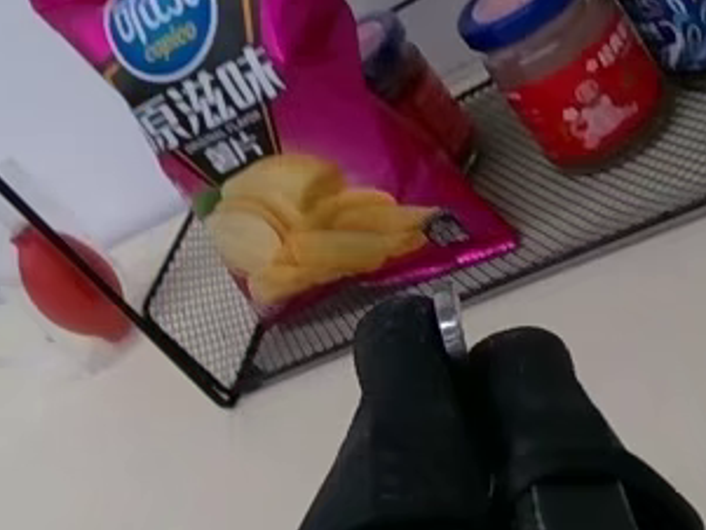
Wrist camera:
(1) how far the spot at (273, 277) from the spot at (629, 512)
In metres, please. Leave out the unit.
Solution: 0.346
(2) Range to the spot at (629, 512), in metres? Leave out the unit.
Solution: 0.065
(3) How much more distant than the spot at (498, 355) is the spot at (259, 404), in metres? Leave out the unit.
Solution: 0.339
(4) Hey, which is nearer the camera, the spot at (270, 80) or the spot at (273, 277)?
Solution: spot at (270, 80)
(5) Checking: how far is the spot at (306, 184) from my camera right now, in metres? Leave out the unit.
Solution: 0.372
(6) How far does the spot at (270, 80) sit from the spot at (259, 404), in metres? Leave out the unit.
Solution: 0.155
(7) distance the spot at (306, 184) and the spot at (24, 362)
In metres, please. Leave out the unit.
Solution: 0.383
